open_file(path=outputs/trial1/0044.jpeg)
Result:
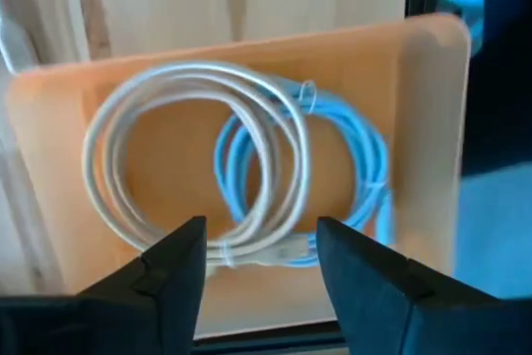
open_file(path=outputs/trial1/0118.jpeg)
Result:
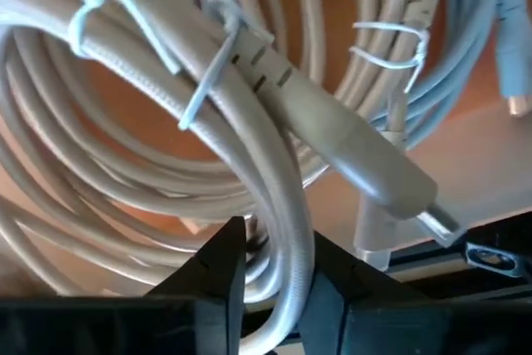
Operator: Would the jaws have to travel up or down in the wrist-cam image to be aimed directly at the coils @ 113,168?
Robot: It has to go up to point at the coils @ 113,168.
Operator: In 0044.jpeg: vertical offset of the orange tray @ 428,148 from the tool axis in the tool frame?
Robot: It's 3 mm up.
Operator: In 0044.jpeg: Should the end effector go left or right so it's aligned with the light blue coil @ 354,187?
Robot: I'd say right.
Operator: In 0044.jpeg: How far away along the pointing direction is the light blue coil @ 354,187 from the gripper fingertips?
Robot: 141 mm ahead.
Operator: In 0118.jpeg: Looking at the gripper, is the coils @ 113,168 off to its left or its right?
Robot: The answer is left.
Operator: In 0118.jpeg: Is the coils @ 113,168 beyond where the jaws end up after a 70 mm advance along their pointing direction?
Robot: No.
